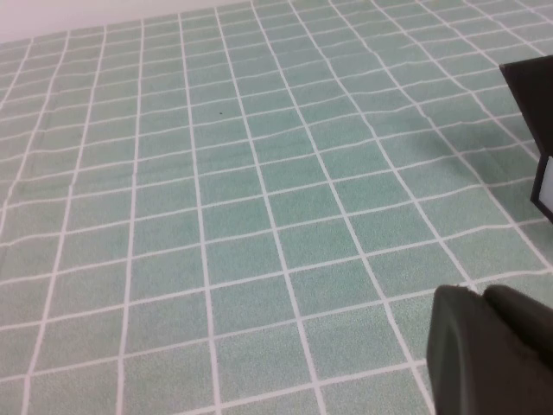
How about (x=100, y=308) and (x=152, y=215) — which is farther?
(x=152, y=215)

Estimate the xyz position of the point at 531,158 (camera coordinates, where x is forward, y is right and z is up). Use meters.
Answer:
(0.366, 0.179, 0.042)

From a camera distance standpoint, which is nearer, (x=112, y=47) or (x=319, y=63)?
(x=319, y=63)

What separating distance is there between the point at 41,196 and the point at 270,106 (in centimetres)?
20.6

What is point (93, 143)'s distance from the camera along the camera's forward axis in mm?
460

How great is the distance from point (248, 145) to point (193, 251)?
0.126 metres

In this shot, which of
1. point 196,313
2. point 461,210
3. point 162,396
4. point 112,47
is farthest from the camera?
point 112,47

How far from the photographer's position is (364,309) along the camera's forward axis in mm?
283

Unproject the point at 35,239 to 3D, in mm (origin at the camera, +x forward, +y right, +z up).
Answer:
(363, -163, -14)

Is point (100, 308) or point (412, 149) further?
point (412, 149)

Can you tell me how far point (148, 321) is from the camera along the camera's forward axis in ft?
0.967

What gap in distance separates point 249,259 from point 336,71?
0.267 meters

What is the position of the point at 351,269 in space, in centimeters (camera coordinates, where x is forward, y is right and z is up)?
(30.7, 4.6, -2.9)

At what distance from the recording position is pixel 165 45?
625 millimetres

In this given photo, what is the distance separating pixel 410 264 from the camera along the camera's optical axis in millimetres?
304

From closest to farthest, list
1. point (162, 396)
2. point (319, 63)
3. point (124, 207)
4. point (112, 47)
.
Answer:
point (162, 396) < point (124, 207) < point (319, 63) < point (112, 47)

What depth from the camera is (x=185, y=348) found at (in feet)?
0.908

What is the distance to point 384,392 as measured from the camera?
24.5cm

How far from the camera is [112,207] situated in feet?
1.258

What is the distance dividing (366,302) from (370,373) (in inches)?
1.72

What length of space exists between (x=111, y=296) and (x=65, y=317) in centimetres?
2.8

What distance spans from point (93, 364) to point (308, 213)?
0.160 meters

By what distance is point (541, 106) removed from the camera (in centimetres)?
32.3
